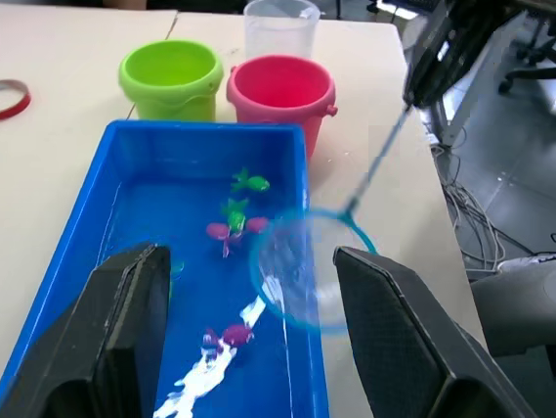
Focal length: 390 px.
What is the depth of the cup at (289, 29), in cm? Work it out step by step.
True size: about 9.4 cm
Edge pixels: (244, 29), (315, 29)
Size in the image = 315 - 244 = 71 px
Distance = focal length * true size / size in the image = 390 * 9.4 / 71 = 51.6 cm
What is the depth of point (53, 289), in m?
0.270
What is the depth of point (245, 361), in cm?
28.7
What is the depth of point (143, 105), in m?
0.412
